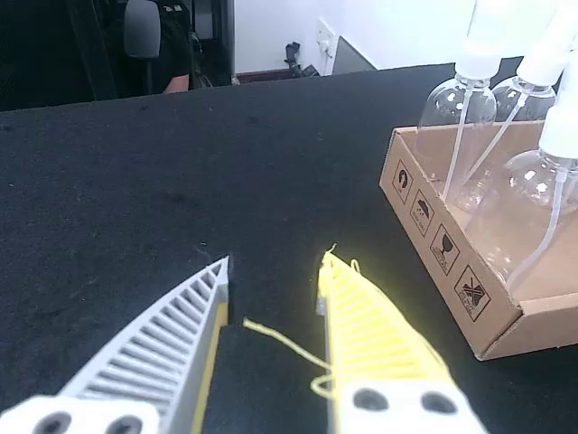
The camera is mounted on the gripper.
pixel (528, 377) further from lens than pixel (369, 315)
Answer yes or no. -> yes
Would you say pixel (143, 229) sits under 60 centimetres away from the camera? Answer yes or no. -> yes
In three-dimensional space, how far apart are pixel (143, 229) and pixel (391, 202), in cm? Roughly is fine. -> 18 centimetres
How far into the scene is pixel (88, 142), counting from the camera, in cm? Roughly is fine. -> 36 centimetres
Pixel (573, 160) or pixel (151, 181), farther from camera? -> pixel (151, 181)
Depth to pixel (391, 202), please. In cm, please. Roughly is fine. -> 30 centimetres
